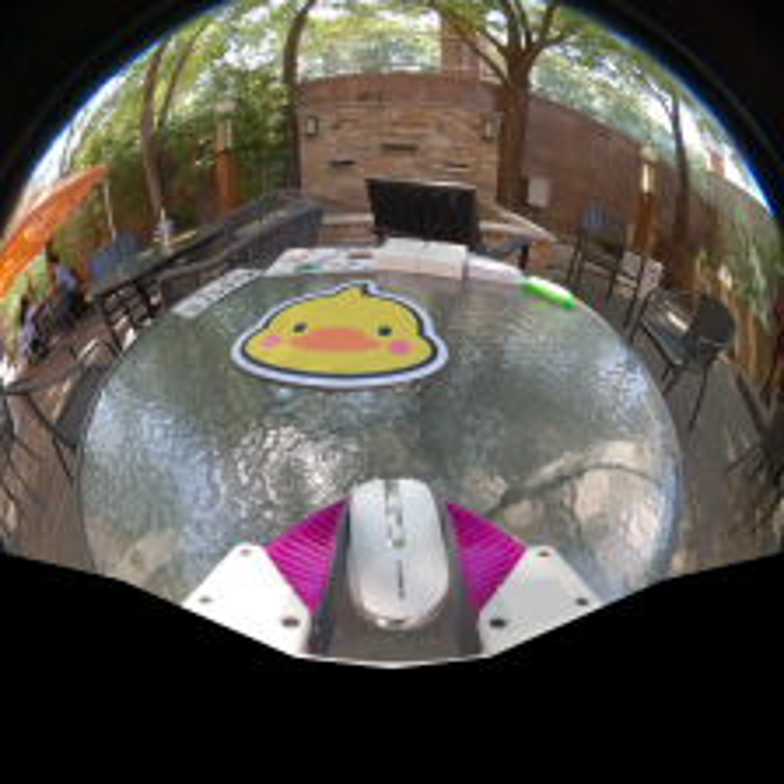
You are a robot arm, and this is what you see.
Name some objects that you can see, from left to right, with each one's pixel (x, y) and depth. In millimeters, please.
black metal chair: [246, 218]; 1921 mm
black metal chair: [302, 225]; 783 mm
yellow duck mouse pad: [351, 334]; 356 mm
white box: [397, 253]; 499 mm
black metal chair: [428, 211]; 912 mm
white box: [439, 257]; 498 mm
white box: [477, 267]; 493 mm
green highlighter: [537, 285]; 458 mm
white box: [537, 187]; 3225 mm
dark outdoor table: [544, 425]; 256 mm
black metal chair: [600, 243]; 3067 mm

